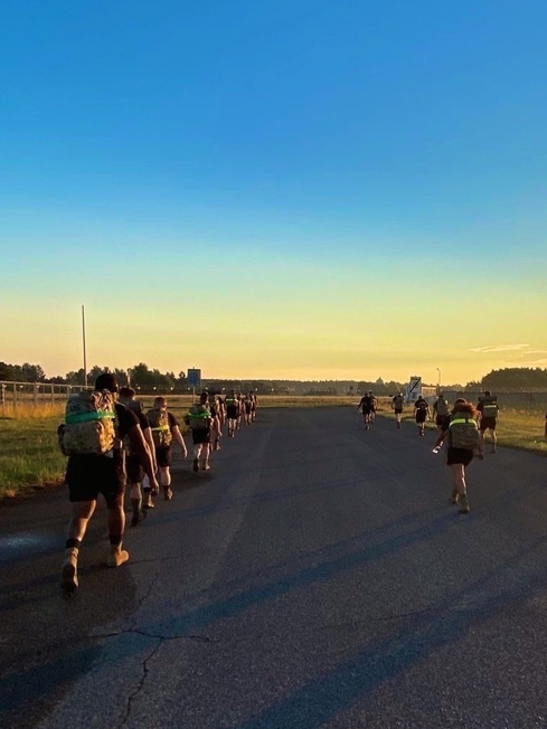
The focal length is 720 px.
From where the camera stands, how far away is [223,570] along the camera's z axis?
25.4ft

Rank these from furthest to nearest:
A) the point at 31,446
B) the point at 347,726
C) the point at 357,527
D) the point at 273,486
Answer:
the point at 31,446 > the point at 273,486 > the point at 357,527 > the point at 347,726

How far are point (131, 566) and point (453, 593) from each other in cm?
371

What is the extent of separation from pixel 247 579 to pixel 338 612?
1.58 m

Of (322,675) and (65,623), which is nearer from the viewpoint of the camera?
(322,675)

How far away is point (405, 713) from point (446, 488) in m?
10.6

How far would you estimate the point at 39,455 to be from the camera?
21422 mm

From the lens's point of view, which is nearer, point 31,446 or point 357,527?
point 357,527

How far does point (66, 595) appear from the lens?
6.97 metres

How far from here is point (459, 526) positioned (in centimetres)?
978

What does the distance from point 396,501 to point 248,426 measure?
115ft

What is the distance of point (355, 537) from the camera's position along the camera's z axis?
9.30 metres

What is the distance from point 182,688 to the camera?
4512 mm

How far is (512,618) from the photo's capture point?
216 inches

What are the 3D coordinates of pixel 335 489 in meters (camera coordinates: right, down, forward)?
(1.28, 2.62, 14.42)

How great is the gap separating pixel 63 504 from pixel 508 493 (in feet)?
27.0

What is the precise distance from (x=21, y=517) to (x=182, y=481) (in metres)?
5.24

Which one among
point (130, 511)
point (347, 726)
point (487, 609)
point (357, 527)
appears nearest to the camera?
point (347, 726)

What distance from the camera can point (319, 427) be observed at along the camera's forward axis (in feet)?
141

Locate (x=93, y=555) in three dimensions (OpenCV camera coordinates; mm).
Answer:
(-2107, 2339, 8754)

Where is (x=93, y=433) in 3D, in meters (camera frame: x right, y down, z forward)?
(-1.72, 0.74, 7.34)

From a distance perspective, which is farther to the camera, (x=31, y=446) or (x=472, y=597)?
(x=31, y=446)

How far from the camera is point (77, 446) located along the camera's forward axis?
290 inches
